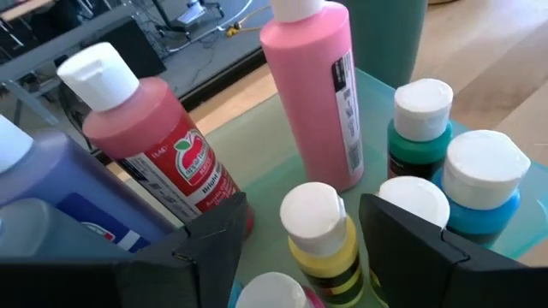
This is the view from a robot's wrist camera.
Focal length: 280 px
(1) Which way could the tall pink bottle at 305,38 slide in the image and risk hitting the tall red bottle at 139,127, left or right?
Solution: Left.
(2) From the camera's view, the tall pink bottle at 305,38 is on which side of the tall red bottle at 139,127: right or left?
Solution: Right.
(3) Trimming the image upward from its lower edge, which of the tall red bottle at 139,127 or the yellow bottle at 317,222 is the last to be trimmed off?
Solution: The tall red bottle.
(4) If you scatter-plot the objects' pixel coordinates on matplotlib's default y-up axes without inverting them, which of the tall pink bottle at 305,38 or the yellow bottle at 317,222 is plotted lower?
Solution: The tall pink bottle.
